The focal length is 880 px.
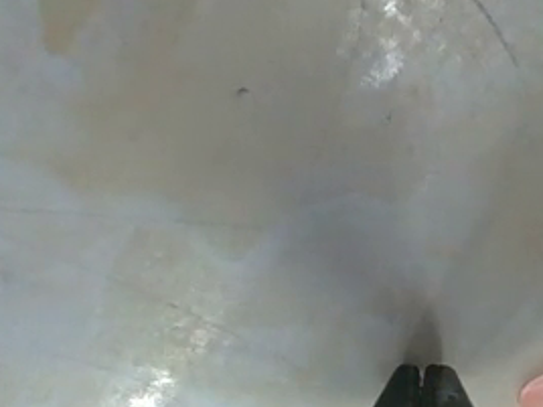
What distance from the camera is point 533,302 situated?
0.459 ft

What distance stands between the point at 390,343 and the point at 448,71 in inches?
1.93

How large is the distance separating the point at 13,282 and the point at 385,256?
0.171 ft

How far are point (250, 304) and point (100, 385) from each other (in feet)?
0.089

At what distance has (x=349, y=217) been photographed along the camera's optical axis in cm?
12.6

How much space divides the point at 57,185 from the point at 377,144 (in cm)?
4.1

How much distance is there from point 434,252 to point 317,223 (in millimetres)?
19

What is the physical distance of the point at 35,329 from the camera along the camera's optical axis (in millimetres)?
131

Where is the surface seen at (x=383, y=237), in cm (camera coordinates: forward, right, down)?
(12.8, 1.7, 0.5)

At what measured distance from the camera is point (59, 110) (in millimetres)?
112

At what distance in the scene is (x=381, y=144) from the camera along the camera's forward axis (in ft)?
0.391

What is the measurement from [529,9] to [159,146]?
0.050 m

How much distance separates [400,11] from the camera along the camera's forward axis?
108mm

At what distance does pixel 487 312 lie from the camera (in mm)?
140

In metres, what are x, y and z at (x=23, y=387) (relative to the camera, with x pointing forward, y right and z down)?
(0.138, -0.037, 0.028)

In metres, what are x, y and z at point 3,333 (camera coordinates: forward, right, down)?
(0.131, -0.037, 0.019)

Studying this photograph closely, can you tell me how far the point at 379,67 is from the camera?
112mm

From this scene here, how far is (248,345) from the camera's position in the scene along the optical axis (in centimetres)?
13.8

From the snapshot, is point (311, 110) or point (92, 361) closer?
point (311, 110)
